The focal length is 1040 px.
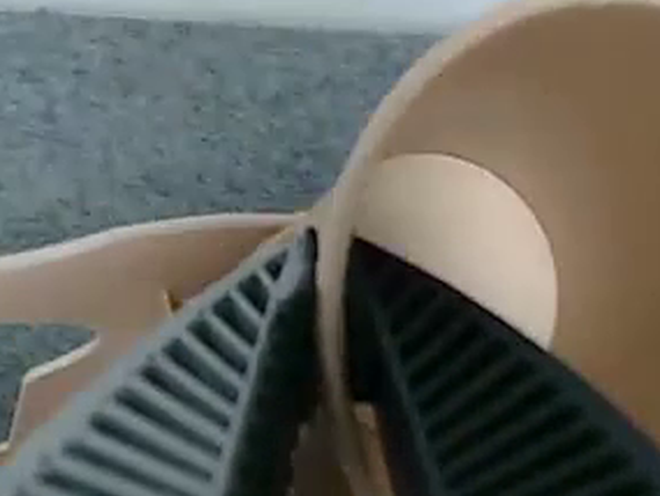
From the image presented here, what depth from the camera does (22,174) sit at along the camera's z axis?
37.8 centimetres

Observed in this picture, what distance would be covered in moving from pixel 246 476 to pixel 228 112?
0.32 meters

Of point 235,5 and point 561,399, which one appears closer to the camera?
point 561,399

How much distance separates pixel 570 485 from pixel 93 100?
1.095 feet

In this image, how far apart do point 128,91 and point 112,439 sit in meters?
0.32

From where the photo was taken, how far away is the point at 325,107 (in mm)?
425

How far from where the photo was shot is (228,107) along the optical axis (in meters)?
0.41

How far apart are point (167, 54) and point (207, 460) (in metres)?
0.34

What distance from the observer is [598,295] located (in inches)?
7.98

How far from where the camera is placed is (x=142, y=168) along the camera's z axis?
1.277 ft

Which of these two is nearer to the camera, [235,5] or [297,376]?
[297,376]

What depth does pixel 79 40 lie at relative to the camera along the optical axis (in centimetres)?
40.9

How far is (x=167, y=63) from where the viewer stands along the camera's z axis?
0.41m

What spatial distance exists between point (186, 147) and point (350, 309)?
10.95 inches

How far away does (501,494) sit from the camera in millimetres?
94

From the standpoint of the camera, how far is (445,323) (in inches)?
4.62

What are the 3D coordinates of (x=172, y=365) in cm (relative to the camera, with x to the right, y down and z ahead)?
(-1.6, 1.2, 11.1)

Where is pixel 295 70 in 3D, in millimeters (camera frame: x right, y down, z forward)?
(-15, -73, 431)

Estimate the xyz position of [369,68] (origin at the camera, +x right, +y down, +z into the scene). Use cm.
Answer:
(1.6, -7.7, 44.4)
